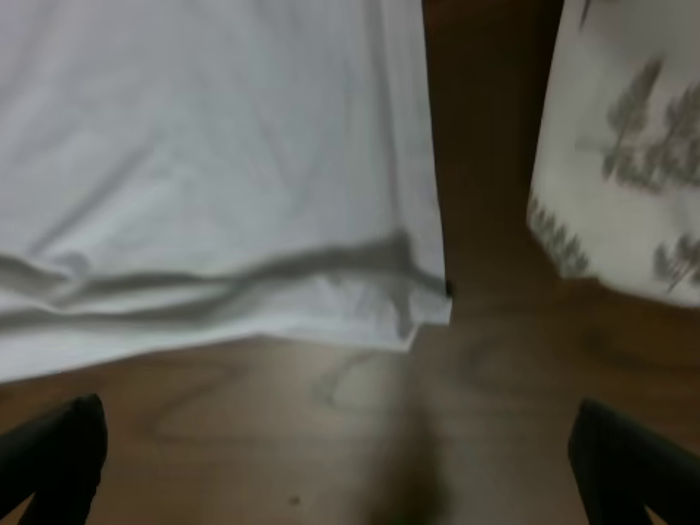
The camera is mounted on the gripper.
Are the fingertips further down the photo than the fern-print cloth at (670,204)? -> Yes.
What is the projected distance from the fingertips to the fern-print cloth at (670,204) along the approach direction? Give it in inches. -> 4.8in in the pointing direction.
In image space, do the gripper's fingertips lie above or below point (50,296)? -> In the photo, the gripper's fingertips are below point (50,296).
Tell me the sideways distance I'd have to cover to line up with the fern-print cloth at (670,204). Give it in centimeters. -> Best guess: 14.2cm to the right.
